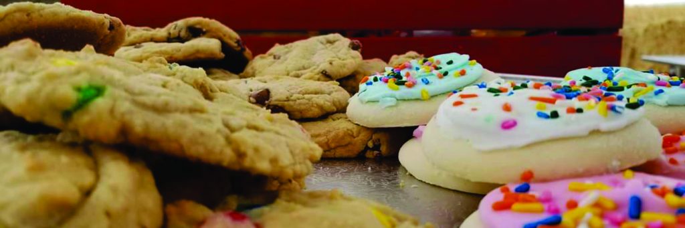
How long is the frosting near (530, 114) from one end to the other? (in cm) 6.7 centimeters
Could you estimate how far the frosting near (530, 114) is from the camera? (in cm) 31.0 centimeters
